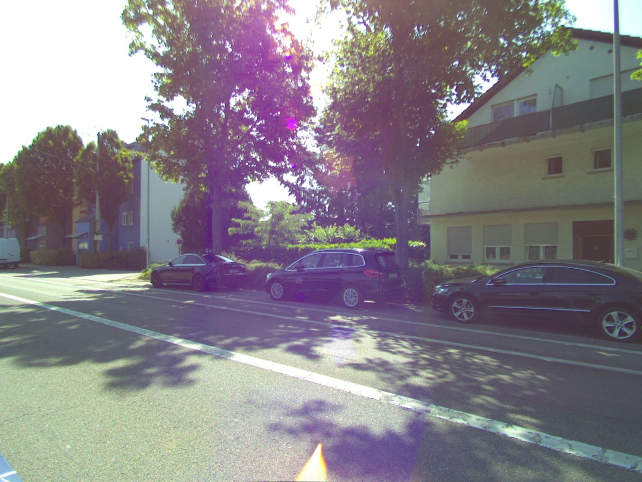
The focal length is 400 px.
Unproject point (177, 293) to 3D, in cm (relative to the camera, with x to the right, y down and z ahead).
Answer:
(-534, 191, 1459)

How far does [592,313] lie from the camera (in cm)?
775

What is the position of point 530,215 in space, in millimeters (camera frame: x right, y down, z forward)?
(8939, -1067, 17856)

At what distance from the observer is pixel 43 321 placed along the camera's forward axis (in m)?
7.64

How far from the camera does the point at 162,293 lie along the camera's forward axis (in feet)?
48.2

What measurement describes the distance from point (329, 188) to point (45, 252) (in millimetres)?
27577

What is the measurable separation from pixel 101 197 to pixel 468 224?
1045 inches

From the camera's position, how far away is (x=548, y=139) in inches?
656

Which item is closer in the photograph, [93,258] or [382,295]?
[382,295]

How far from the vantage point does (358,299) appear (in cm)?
1074

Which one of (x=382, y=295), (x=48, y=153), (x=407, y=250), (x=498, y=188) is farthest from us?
(x=48, y=153)

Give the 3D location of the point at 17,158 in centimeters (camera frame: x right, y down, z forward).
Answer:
(-2897, -766, 3628)

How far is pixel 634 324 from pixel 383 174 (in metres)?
7.69

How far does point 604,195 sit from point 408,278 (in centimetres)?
912

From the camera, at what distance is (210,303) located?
11.5 metres

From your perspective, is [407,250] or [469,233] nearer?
[407,250]

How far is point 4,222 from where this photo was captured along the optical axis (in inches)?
2010

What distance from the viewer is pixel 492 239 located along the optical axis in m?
19.0

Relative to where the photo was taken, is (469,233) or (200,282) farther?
(469,233)

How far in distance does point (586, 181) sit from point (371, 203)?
17877 millimetres

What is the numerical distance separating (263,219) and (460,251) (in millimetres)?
11240

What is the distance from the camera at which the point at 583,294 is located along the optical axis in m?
7.78

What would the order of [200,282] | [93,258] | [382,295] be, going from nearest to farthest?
[382,295], [200,282], [93,258]
